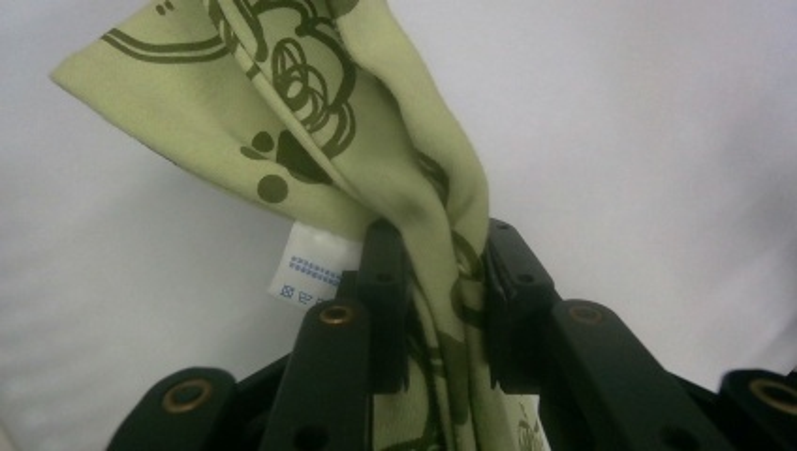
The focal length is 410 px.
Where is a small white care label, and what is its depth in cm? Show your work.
Location: (322, 254)
Endpoints: (302, 305), (330, 233)
Span in pixels = √((330 - 302)² + (305 - 233)²) = 77 px
Actual span ≈ 2.3 cm
Depth = focal length · actual span / span in pixels = 410 · 2.3 / 77 = 12.2 cm
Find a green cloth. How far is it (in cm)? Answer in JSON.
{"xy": [275, 91], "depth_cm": 9.2}
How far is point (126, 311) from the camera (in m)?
0.176
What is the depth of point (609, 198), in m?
0.273
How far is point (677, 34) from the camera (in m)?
0.306
